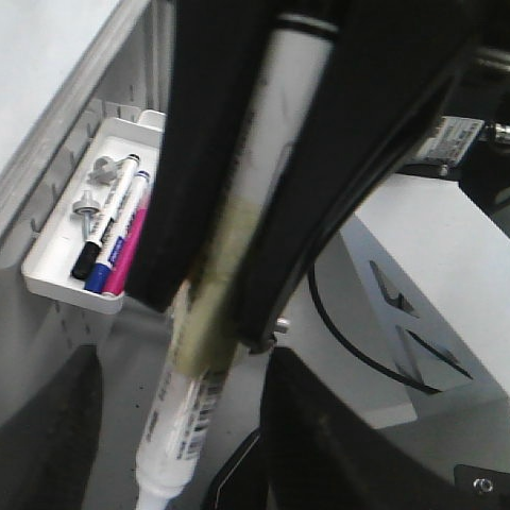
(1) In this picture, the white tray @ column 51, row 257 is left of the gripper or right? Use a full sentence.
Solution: The white tray is positioned to the gripper's left.
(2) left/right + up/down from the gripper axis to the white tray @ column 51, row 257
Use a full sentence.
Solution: Go 10.8 cm left and 10.4 cm down.
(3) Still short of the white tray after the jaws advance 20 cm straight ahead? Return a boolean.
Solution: true
